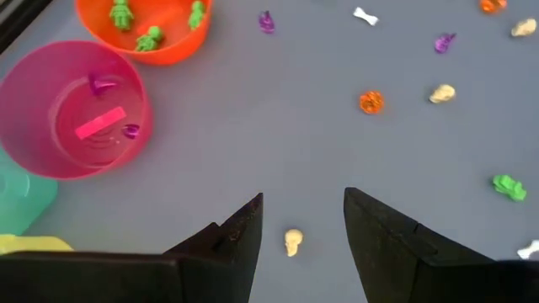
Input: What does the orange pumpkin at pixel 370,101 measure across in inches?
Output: The orange pumpkin at pixel 370,101 has a width of 1.0 inches.
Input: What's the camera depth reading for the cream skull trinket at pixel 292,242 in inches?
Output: The depth at the cream skull trinket at pixel 292,242 is 9.7 inches.
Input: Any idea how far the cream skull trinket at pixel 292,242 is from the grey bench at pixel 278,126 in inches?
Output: The Euclidean distance from the cream skull trinket at pixel 292,242 to the grey bench at pixel 278,126 measures 4.4 inches.
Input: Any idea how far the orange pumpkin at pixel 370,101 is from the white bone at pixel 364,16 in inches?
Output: The vector from the orange pumpkin at pixel 370,101 to the white bone at pixel 364,16 has a length of 3.8 inches.
